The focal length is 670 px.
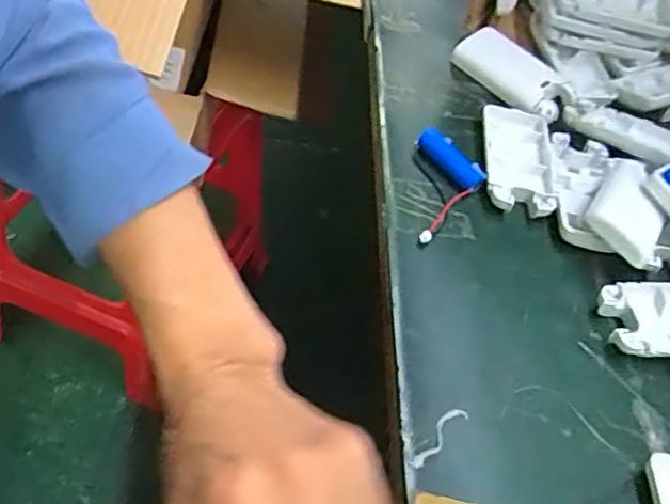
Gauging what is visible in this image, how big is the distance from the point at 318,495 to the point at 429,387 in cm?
10.2

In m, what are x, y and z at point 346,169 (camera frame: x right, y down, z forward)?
(0.022, -0.165, 1.325)

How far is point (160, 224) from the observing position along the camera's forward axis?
0.983 ft

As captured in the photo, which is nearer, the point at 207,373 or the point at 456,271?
the point at 207,373

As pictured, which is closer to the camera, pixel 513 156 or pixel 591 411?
pixel 591 411

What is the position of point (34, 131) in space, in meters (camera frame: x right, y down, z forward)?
(-0.132, -0.053, 0.292)

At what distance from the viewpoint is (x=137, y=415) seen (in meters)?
1.013

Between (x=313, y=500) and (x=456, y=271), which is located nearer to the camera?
(x=313, y=500)

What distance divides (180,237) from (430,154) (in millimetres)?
188

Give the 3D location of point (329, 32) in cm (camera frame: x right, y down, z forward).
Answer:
(-0.9, -33.1, 100.5)

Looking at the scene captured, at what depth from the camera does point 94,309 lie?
3.067 feet

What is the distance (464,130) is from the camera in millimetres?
456

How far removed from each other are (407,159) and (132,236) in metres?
0.198

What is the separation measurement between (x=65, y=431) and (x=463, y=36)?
818mm

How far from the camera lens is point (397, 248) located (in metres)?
0.379

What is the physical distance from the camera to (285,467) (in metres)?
0.241

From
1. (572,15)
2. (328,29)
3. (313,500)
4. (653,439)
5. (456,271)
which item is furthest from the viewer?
(328,29)

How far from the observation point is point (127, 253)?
0.293 meters

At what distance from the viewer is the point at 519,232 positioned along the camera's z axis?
40.7cm

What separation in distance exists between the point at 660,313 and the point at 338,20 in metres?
0.726

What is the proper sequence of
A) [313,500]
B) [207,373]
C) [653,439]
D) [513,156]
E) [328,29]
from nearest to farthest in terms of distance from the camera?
1. [313,500]
2. [207,373]
3. [653,439]
4. [513,156]
5. [328,29]

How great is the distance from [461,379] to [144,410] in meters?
0.797

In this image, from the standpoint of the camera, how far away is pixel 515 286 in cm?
37.8
